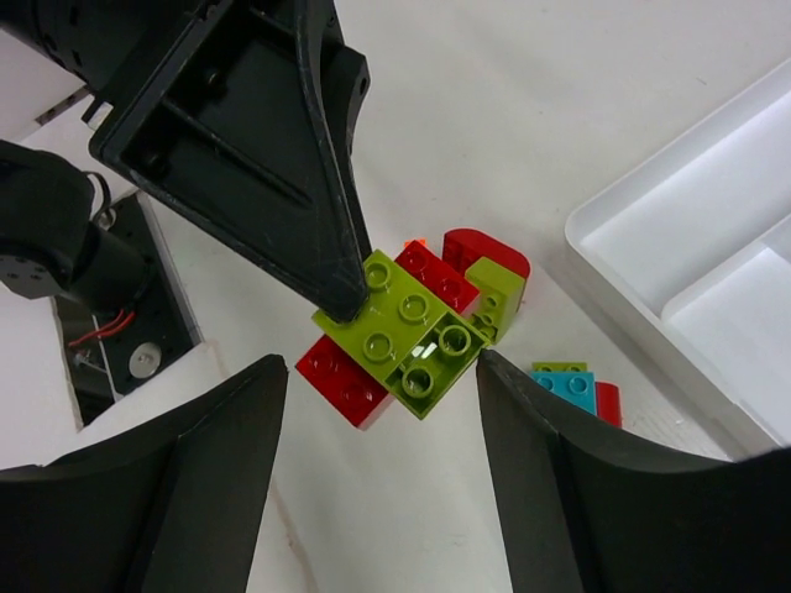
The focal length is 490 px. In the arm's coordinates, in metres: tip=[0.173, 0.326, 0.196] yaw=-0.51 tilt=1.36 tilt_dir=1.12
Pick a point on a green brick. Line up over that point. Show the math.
Green brick: pixel (408, 339)
Spot straight below the gripper: (380, 362)
Offset right in the picture ≈ 0.010 m
Offset up in the picture ≈ 0.004 m
Picture right, in the arm's axes = (cos(yaw), sin(yaw)) = (cos(-0.51), sin(-0.51)) = (0.873, -0.488)
Picture up, in the arm's axes = (-sin(yaw), cos(yaw)) = (0.488, 0.873)
Move = offset right × picture right + offset up × picture up = 0.010 × (0.873, -0.488) + 0.004 × (0.488, 0.873) = (0.011, -0.001) m
Goal = tip + move = (0.173, 0.326) + (0.011, -0.001) = (0.184, 0.325) m
Distance to move = √(0.011² + (-0.001)²) = 0.011 m
Lined up before moving (within 0.02 m)? 0.011 < 0.02, so yes
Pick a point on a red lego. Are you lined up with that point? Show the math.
Red lego: pixel (424, 266)
Spot straight below the gripper: (380, 362)
Offset right in the picture ≈ 0.013 m
Offset up in the picture ≈ 0.036 m
Picture right, in the arm's axes = (cos(yaw), sin(yaw)) = (cos(-0.51), sin(-0.51)) = (0.873, -0.488)
Picture up, in the arm's axes = (-sin(yaw), cos(yaw)) = (0.488, 0.873)
Move = offset right × picture right + offset up × picture up = 0.013 × (0.873, -0.488) + 0.036 × (0.488, 0.873) = (0.029, 0.025) m
Goal = tip + move = (0.173, 0.326) + (0.029, 0.025) = (0.202, 0.351) m
Distance to move = √(0.029² + 0.025²) = 0.038 m
Lined up (within 0.02 m)? 0.038 ≥ 0.02, so no
